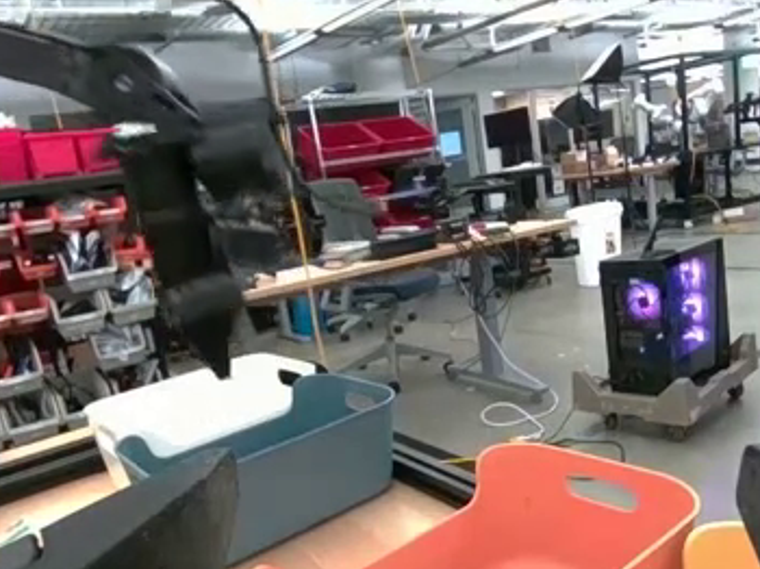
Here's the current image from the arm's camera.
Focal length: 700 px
Question: Give a pixel on an orange bin, and its distance along the optical axis in cm. If it isn't there, say "skip".
Answer: (480, 557), 44 centimeters

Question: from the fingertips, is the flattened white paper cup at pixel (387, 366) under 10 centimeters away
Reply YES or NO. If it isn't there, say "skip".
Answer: skip

